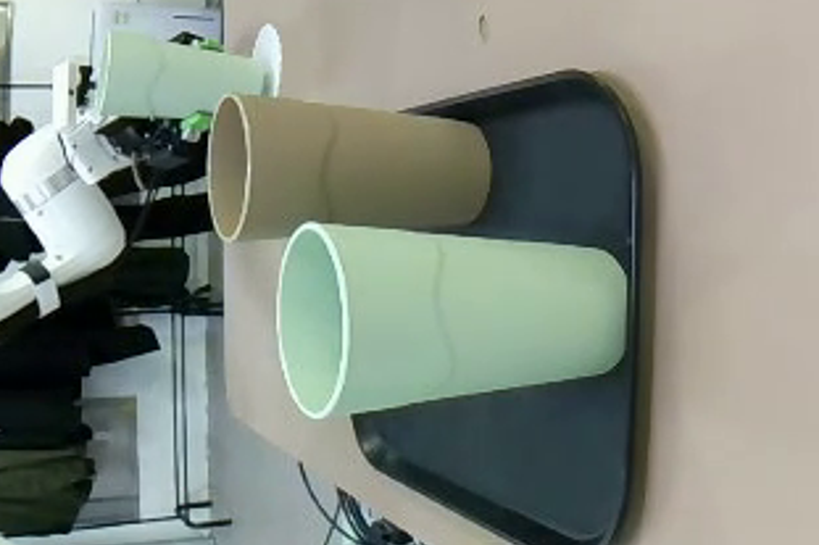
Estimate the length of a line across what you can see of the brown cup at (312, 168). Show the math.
Real size ~ 16.9 cm
Edges: (209, 168), (488, 168)
Apparent size = 488 - 209 = 279 px
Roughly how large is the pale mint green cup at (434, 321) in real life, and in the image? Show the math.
Real size ~ 16.9 cm
Edges: (277, 321), (625, 321)
Apparent size = 625 - 277 = 348 px
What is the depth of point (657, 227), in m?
0.436
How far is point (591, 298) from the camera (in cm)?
44.3
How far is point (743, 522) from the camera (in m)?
0.390
